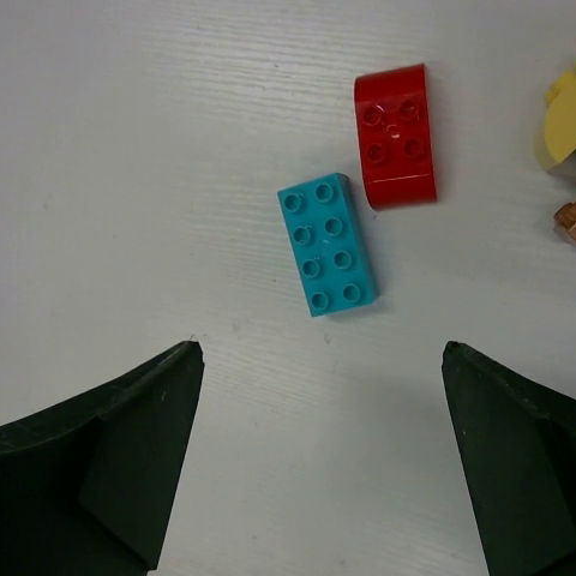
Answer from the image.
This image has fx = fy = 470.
Prompt: Forward gap along the approach axis between gripper tips and the red brick located at (397, 135)? Reply in plain English.
Response: Still 103 mm.

Prompt: Does the extended centerline of the gripper come within 10 mm of the red brick located at (397, 135)?
Response: no

Prompt: how far to the cyan brick located at (328, 245) from the fingertips
Reply in plain English.
Response: Around 84 mm, I'd say.

